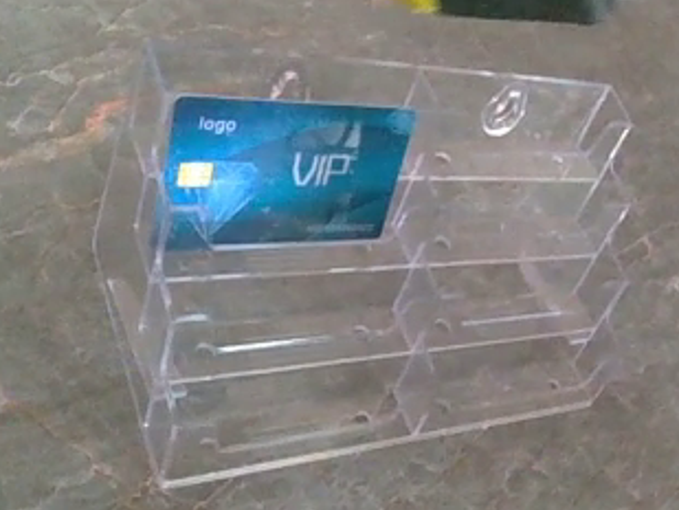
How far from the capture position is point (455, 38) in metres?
0.536

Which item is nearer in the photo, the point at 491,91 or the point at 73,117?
the point at 491,91

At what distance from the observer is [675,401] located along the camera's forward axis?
0.400 m

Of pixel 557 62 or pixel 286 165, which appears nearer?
pixel 286 165

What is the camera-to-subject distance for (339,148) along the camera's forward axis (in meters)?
0.293

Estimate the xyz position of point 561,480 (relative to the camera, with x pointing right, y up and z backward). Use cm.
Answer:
(9.2, -9.3, -34.5)

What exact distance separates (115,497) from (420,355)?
121 mm

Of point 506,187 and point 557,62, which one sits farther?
point 557,62

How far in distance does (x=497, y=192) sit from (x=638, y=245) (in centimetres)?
16.2

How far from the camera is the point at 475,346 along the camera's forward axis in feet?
1.200

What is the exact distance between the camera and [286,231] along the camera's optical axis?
0.303 metres

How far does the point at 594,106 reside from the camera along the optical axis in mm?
364

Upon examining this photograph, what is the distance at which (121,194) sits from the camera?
1.093 feet

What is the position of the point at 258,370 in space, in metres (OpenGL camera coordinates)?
(-0.030, -0.043, -0.325)

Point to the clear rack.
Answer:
[372,348]

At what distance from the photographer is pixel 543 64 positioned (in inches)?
21.99

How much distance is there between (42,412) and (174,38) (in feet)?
0.703

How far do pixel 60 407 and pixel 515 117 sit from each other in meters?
0.204
